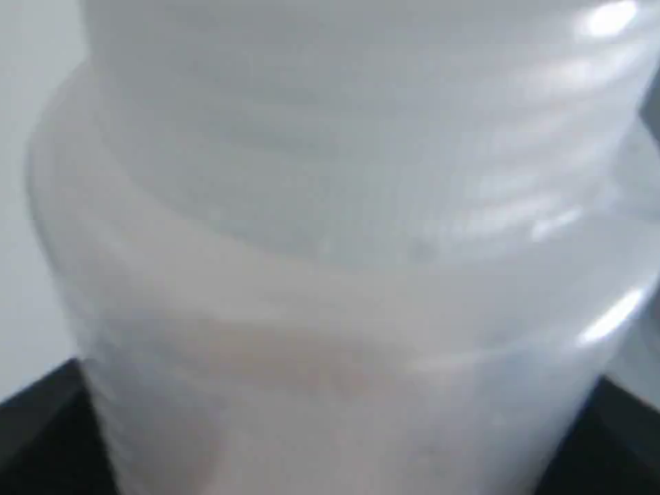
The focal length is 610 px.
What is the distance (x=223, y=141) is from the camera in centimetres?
28.7

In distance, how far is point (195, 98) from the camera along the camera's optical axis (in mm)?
289

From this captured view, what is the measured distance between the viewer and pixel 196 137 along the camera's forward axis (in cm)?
28.8

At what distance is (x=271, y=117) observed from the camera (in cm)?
28.8

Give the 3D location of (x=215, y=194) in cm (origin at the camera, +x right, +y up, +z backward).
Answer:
(-5.3, 2.4, -28.4)

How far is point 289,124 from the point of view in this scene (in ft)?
0.945

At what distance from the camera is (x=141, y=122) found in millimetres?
293

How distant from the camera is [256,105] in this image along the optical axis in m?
0.287

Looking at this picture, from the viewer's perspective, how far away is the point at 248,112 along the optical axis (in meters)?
0.288

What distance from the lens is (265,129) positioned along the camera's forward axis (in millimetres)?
288

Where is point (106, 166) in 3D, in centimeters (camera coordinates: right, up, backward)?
(-10.5, 3.8, -28.7)
